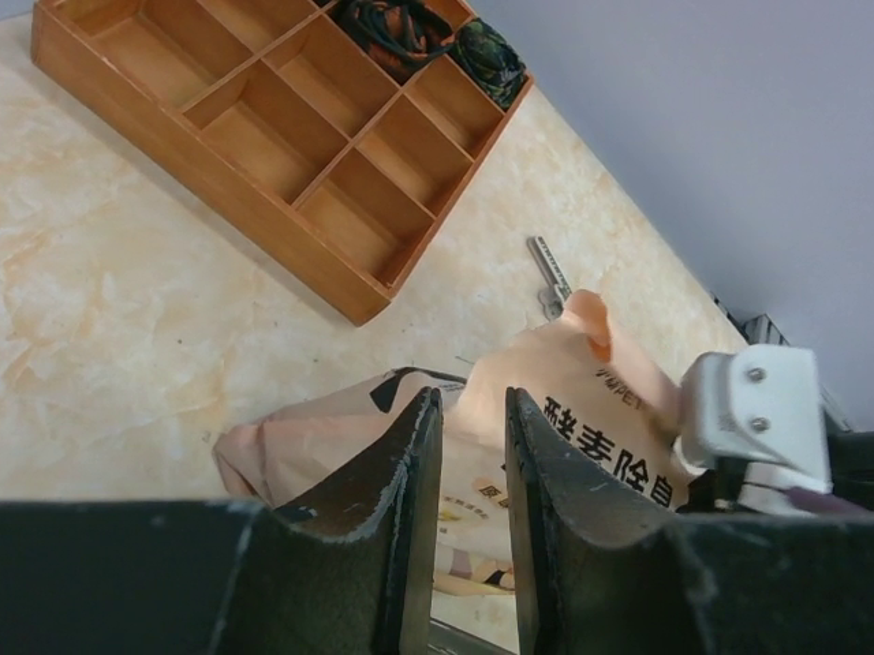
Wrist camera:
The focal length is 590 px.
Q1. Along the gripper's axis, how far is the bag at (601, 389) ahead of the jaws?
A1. 6.2cm.

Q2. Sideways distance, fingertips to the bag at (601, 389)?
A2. 5.5cm to the right.

